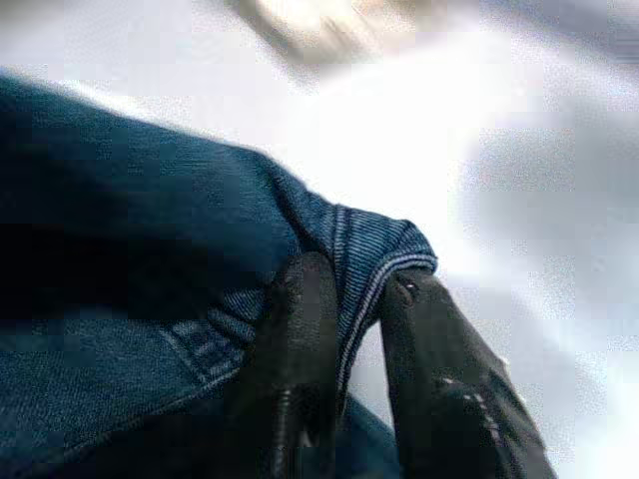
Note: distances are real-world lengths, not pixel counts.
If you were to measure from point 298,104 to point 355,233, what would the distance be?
157 mm

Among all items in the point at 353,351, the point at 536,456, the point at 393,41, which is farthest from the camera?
the point at 393,41

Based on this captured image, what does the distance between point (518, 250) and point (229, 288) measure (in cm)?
10.6

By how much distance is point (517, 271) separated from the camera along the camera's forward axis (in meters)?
0.145

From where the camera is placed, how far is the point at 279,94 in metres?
0.242

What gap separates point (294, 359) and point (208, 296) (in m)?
0.056

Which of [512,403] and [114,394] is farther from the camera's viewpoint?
[114,394]

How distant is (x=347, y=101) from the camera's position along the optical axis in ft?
0.727

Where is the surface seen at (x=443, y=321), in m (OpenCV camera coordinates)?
(0.021, 0.015, 0.072)

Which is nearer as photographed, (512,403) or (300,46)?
(512,403)

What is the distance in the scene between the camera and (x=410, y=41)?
0.781ft

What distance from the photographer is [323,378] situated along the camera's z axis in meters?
0.064

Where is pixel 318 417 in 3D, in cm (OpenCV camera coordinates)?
(-0.1, 2.7, 6.2)

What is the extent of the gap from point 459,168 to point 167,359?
13.8 cm

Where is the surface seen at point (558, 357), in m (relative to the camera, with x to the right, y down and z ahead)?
(0.072, 0.037, 0.125)

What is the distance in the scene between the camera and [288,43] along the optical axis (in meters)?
0.266

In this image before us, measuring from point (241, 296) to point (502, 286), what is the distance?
0.302ft

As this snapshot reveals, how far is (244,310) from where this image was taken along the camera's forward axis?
107 millimetres

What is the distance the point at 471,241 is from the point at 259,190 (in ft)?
0.305

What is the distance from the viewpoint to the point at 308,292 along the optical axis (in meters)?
0.077

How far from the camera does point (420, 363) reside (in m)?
0.066

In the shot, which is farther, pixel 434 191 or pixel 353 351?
pixel 434 191

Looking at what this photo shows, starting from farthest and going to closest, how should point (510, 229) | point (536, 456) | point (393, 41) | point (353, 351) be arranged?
point (393, 41) > point (510, 229) > point (353, 351) > point (536, 456)
